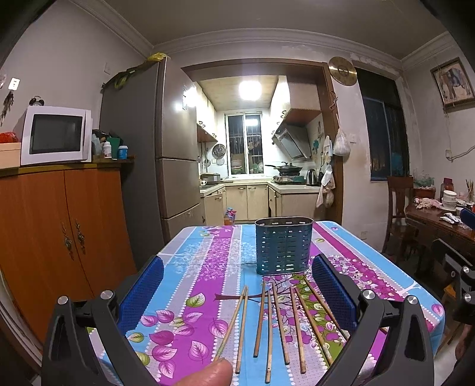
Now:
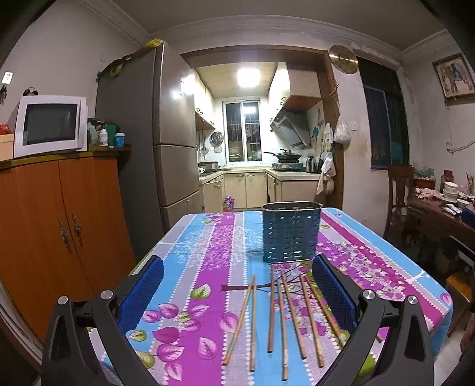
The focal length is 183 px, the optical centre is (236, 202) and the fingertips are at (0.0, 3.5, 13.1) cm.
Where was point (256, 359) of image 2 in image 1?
[242, 362]
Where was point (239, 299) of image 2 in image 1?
[231, 308]
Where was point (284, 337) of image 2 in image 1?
[270, 343]
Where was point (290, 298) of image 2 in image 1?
[278, 308]
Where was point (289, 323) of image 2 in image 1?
[275, 331]
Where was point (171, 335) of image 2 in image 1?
[166, 338]
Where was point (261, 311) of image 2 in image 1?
[250, 319]
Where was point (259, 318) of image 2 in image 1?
[248, 326]
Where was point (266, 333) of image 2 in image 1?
[253, 339]
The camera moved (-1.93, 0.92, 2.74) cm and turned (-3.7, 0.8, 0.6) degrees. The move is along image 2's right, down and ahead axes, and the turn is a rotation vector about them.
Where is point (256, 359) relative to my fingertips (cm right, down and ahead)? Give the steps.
Same point in image 1: (242, 362)
Lens distortion: too large to triangulate
Estimated depth ≈ 18.6 cm
Right of the camera ≈ 2.8 cm
Down from the camera ≈ 22.1 cm
From the fingertips = (right, down, depth) − fingertips = (2.8, 22.1, 18.6) − (0.0, 3.5, 13.1) = (2.8, 18.6, 5.5) cm
Between the fingers? no
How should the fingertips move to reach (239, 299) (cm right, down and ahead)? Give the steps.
Same point in image 1: (231, 308)
Lens distortion: too large to triangulate
Estimated depth ≈ 32.1 cm
Right of the camera ≈ 0.6 cm
Down from the camera ≈ 18.9 cm
From the fingertips = (right, down, depth) − fingertips = (0.6, 18.9, 32.1) − (0.0, 3.5, 13.1) = (0.6, 15.4, 19.0) cm
Between the fingers? no
